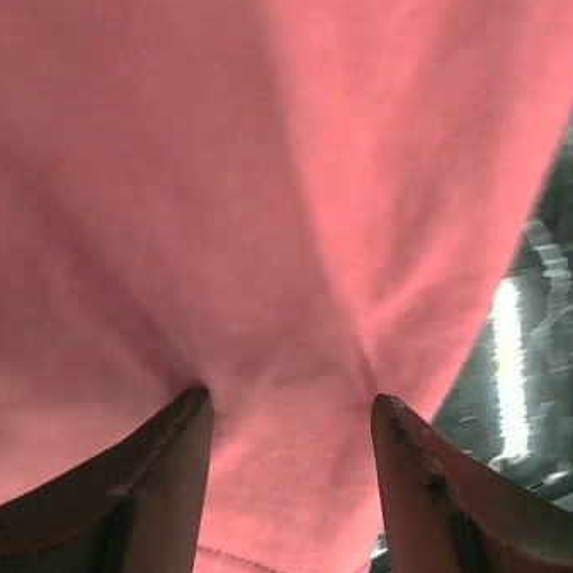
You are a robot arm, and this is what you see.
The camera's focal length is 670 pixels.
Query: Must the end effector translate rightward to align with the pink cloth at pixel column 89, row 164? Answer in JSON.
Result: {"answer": false}
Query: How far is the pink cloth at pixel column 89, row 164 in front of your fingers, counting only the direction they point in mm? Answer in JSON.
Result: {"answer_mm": 15}
